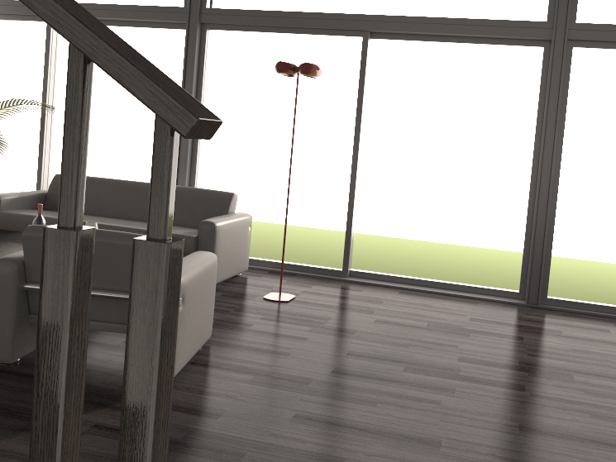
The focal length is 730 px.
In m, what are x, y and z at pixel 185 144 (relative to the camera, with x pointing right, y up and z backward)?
(-1.15, 0.81, -6.85)

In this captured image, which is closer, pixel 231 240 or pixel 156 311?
pixel 156 311

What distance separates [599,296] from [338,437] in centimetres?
449

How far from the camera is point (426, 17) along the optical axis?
6133 mm

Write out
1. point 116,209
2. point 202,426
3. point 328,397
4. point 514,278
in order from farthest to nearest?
point 514,278, point 116,209, point 328,397, point 202,426

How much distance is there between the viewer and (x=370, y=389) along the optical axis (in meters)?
3.79

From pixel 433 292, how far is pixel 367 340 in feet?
5.89

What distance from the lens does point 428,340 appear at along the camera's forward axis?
15.7 ft

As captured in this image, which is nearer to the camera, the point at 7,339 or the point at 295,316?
the point at 7,339

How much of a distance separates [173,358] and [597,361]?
4316 millimetres

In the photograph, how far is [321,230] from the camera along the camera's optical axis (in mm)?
9936

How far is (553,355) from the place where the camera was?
4.69 meters

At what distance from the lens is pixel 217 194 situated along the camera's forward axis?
6.38m

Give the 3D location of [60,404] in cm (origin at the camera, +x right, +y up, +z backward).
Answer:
(-28, -20, -86)

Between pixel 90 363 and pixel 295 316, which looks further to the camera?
pixel 295 316

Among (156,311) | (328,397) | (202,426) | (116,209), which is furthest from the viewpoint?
(116,209)

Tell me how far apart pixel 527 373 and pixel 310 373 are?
1.29 m

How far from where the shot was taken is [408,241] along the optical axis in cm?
950

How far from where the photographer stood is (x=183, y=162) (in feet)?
22.5

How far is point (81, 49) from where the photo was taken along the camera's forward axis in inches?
31.3

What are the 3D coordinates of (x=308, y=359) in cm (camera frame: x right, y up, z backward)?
(1, -72, -420)

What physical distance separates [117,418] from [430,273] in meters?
4.62

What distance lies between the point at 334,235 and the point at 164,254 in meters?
8.75
